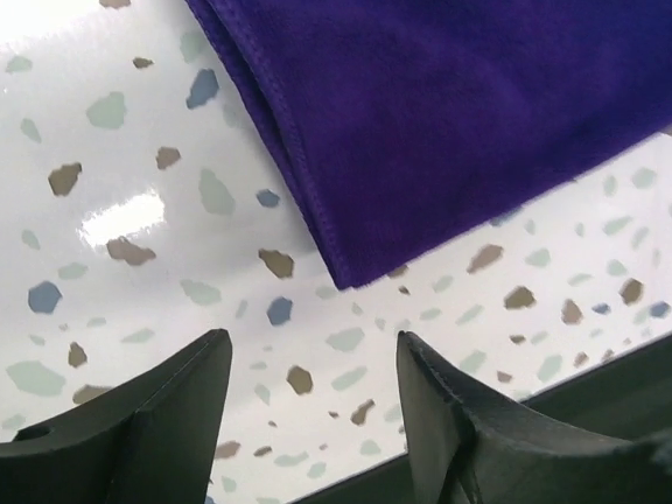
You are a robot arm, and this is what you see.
How far apart are point (393, 307) and point (162, 319) in real space, point to point?
[A] 11 cm
[B] 23 cm
A
Does point (293, 15) lie farther from the camera than point (162, 319)?
[A] Yes
[B] No
B
Is point (279, 102) nearer than 9 cm to the camera or not?
[A] Yes
[B] No
B
Point (366, 464): less than 60 cm from camera?
[A] Yes
[B] No
A
i need the depth for point (104, 257)
[A] 19 cm
[B] 10 cm
[C] 5 cm
A
From the camera, how far is point (411, 67)?
[A] 17 cm
[B] 5 cm
[C] 9 cm
[D] 2 cm
A
Not the pixel distance, the real one: how far is point (104, 257) from point (279, 102)?
[A] 6 cm
[B] 4 cm
[C] 10 cm
C
